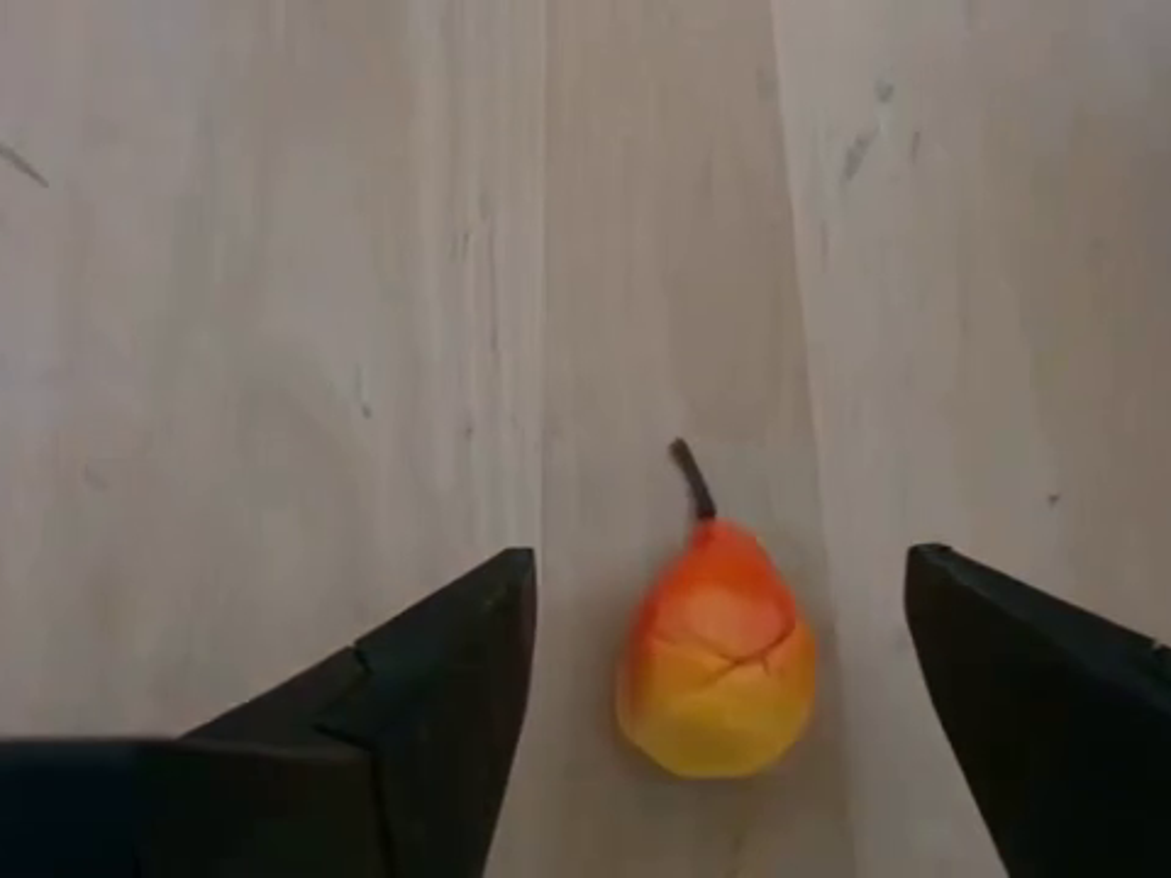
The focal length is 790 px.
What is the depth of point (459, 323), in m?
0.128
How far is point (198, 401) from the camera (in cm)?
11.7
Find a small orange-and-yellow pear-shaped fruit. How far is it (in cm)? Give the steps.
Location: (713, 657)
Edge pixels: (644, 599), (815, 639)
Apparent size = sqrt((815 - 644)^2 + (639 - 599)^2) = 176 px
Physical size: about 2.3 cm
Distance from the camera = focal length * physical size / apparent size = 790 * 2.3 / 176 = 10.3 cm
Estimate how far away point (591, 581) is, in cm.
12.0
